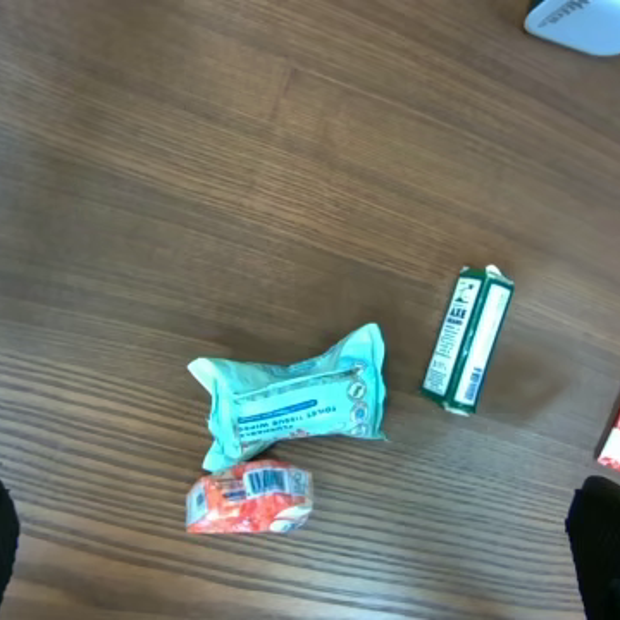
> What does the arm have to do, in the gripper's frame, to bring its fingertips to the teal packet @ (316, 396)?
Right: 0.012 m, down: 0.122 m, forward: 0.208 m.
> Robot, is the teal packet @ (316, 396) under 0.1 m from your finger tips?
No.
